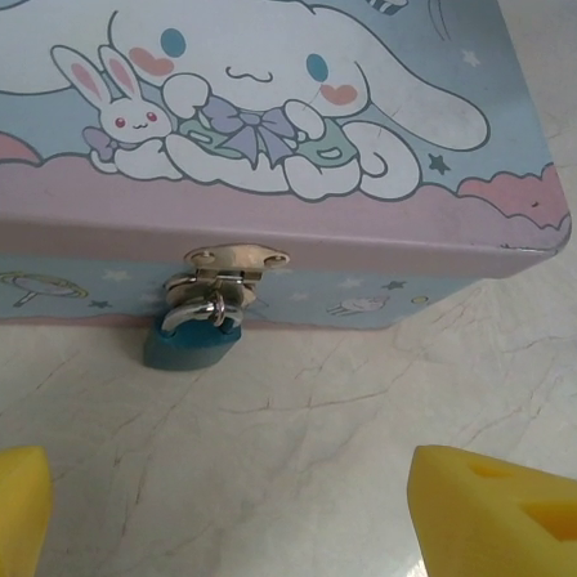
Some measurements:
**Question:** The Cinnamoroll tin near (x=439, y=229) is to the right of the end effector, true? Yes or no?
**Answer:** Yes.

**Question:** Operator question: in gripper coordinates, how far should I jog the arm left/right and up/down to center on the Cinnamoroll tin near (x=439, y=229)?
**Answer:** The gripper should go 4.7cm right and 3.3cm up.

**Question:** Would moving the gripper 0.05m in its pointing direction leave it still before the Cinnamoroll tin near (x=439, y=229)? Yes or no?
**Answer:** No.

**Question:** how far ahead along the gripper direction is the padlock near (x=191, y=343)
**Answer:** 4.6cm ahead.

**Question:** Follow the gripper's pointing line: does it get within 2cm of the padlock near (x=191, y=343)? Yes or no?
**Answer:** Yes.

